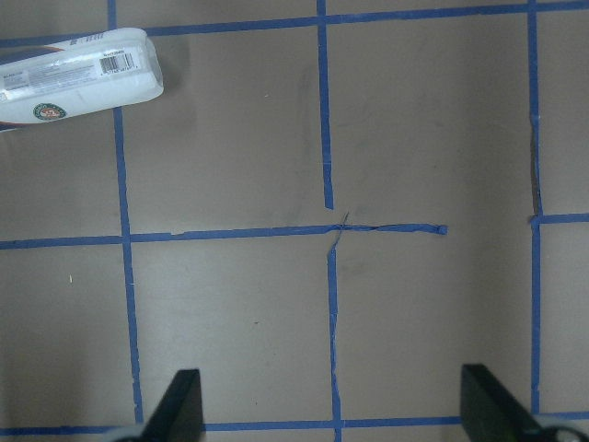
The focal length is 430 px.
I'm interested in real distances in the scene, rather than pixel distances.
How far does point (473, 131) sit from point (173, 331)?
1.391 feet

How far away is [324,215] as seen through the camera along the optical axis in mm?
501

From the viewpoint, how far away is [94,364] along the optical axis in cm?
52.4

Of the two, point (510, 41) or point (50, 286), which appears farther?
point (50, 286)

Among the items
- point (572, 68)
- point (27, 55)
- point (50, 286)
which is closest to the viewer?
point (27, 55)

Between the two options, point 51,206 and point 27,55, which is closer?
point 27,55

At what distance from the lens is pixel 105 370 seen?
52.4 centimetres

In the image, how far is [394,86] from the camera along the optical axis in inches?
19.20

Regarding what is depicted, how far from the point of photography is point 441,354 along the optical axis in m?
0.508

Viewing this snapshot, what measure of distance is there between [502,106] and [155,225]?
1.396 ft

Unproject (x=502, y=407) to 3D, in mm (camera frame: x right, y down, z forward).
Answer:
(56, 51, 116)

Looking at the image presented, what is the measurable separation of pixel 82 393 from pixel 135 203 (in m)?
0.246

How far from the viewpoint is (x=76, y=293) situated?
518 mm

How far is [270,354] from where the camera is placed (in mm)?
515

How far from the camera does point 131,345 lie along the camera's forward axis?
1.708 feet

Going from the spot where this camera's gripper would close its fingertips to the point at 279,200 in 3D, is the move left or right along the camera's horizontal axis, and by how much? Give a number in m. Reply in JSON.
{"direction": "left", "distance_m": 0.031}

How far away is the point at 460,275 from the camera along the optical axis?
0.501 meters

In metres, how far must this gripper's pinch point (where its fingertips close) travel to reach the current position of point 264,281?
0.352

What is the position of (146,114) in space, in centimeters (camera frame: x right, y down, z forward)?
(-17.4, -12.6, 50.0)

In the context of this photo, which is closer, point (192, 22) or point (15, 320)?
point (192, 22)

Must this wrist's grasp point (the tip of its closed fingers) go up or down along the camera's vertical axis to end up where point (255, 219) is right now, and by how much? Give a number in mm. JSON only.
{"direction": "up", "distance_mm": 61}

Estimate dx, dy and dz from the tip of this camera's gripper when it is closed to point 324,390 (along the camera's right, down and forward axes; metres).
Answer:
(0.023, 0.145, 0.356)

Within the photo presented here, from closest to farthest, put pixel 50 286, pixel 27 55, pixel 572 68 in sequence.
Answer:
pixel 27 55 → pixel 572 68 → pixel 50 286

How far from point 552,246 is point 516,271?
0.163 ft

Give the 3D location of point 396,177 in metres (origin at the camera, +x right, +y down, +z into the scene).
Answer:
(0.117, -0.053, 0.495)

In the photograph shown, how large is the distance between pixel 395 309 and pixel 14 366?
1.555 ft

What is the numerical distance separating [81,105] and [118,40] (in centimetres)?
7.9
